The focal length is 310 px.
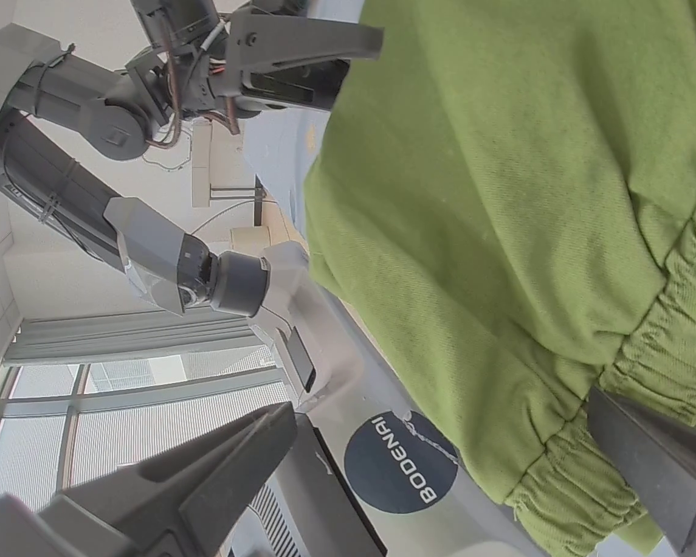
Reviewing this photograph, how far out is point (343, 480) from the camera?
0.20m

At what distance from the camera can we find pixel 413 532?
162 millimetres

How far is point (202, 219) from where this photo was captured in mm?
3491

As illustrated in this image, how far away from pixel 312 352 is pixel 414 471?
0.18m

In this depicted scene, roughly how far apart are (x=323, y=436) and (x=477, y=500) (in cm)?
11.6

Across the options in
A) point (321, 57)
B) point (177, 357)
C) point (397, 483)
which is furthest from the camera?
point (177, 357)

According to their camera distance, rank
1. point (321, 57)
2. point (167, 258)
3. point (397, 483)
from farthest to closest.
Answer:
1. point (167, 258)
2. point (397, 483)
3. point (321, 57)

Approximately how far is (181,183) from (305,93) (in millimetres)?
3598

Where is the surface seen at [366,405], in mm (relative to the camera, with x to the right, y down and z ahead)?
(12, 102, 247)

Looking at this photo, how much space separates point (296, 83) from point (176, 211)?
3.72m

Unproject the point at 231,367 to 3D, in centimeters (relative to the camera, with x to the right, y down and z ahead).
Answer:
(-118.3, 88.5, 316.5)

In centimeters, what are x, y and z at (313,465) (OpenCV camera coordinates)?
(-2.9, 13.0, 21.0)

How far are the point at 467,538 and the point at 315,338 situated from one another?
24.5cm

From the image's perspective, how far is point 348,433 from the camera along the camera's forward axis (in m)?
0.23

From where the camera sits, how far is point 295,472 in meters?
0.21

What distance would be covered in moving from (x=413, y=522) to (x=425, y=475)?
32mm

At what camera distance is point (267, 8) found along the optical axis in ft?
0.56

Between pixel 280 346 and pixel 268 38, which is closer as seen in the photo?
pixel 268 38

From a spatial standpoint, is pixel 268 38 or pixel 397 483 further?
pixel 397 483

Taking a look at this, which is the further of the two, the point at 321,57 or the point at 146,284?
the point at 146,284

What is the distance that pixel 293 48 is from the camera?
0.418ft

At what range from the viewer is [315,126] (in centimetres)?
36.3

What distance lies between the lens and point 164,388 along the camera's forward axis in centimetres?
266.4
